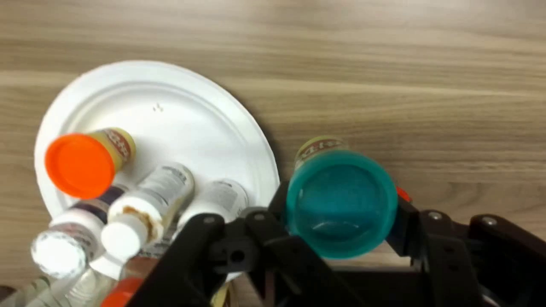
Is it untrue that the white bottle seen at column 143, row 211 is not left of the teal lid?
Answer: Yes
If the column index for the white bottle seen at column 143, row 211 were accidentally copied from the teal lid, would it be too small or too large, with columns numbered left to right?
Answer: Too large
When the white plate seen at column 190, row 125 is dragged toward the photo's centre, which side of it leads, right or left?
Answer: Right
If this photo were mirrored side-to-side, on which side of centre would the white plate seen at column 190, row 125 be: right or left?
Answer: Right
